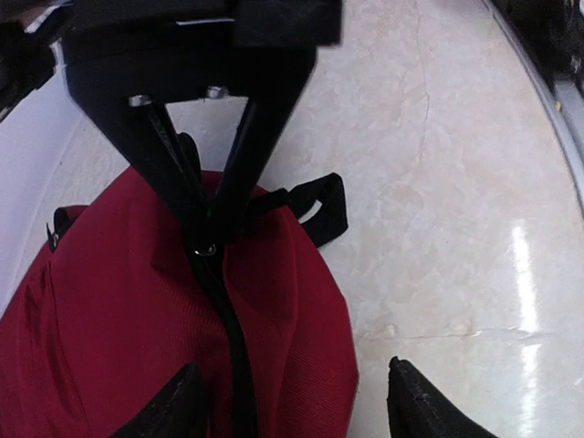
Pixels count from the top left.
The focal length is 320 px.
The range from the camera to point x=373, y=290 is 18.7 centimetres.
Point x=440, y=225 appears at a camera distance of 18.8 centimetres.
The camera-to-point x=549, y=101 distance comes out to 18.8 centimetres.
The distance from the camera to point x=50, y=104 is 49.4 centimetres.
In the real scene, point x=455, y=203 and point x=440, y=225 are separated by 1.9 centimetres, point to point.
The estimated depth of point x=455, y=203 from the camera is 19.0 centimetres.
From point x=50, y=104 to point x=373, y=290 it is 67.8 centimetres.
